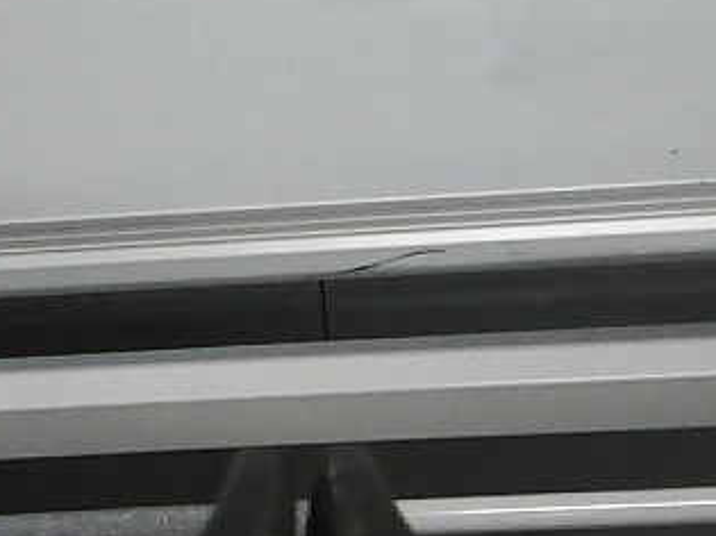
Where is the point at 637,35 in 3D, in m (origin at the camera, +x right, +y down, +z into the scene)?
(0.058, -0.048, 0.233)

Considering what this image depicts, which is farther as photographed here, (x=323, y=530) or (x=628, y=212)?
(x=628, y=212)

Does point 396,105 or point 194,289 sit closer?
point 396,105

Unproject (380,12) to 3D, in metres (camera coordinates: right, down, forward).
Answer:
(0.005, -0.053, 0.228)

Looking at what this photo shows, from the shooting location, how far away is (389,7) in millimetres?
228

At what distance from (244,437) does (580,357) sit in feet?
0.294

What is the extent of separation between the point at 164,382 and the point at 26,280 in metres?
0.048

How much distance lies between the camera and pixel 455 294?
27.8 cm

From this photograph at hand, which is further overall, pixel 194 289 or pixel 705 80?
pixel 194 289

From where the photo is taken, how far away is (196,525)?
1.069 feet

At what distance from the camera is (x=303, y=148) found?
0.814ft

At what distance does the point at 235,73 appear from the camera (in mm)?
236

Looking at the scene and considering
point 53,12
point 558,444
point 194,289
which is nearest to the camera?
point 53,12

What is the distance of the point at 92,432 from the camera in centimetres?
29.2

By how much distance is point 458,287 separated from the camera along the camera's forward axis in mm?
275

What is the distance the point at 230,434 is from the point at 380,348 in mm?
46

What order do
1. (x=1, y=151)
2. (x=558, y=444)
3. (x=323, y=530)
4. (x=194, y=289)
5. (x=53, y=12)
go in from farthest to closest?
(x=558, y=444), (x=194, y=289), (x=1, y=151), (x=53, y=12), (x=323, y=530)

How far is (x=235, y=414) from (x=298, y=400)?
0.018m

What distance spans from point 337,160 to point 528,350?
78mm

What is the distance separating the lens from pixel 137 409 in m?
0.288

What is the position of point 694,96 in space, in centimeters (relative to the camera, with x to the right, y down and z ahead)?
(7.2, -3.7, 24.3)

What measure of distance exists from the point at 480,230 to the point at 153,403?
0.314 ft

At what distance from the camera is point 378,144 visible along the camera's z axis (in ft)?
0.813
